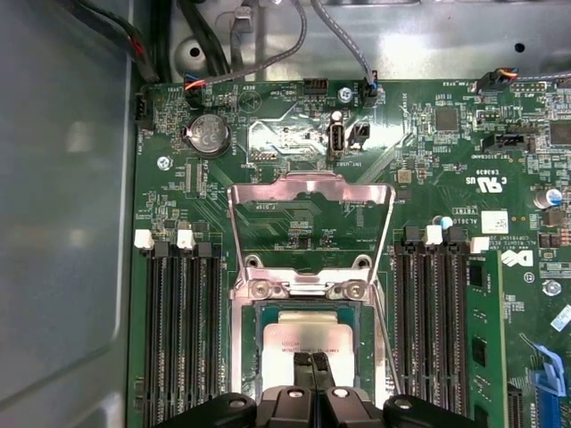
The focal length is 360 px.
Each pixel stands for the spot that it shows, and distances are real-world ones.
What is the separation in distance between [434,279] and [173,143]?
0.149m

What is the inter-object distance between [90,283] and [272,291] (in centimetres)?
8.1

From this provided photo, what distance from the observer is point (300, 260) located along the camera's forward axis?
179 millimetres

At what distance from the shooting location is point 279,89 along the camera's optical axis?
0.186 metres

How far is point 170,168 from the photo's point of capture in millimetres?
185

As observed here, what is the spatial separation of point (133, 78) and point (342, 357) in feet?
0.577

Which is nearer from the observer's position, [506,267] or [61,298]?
[61,298]

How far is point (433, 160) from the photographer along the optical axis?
0.180 meters

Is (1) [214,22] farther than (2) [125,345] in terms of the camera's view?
Yes

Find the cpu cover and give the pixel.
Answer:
[308, 186]

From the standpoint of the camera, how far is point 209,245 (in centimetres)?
16.1

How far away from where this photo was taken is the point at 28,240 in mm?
115

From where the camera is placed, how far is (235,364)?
174 millimetres

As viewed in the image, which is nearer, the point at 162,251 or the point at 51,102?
the point at 51,102

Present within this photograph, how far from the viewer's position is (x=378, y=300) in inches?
6.74

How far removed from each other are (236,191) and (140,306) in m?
0.090

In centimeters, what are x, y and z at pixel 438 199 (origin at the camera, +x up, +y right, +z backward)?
(1.0, 7.8, -17.9)

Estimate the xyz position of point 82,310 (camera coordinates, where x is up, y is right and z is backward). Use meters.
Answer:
(-0.038, -0.084, -0.145)
